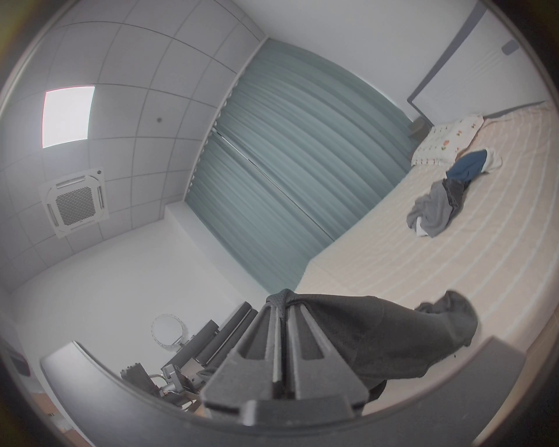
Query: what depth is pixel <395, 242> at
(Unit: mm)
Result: 653 mm
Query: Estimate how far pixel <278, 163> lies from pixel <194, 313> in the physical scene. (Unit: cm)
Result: 259.8 cm
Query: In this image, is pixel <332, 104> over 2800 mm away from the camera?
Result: nope
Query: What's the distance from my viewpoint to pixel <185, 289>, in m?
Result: 2.150 m
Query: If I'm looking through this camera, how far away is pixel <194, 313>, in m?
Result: 1.990 m
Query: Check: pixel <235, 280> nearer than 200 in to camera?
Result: yep
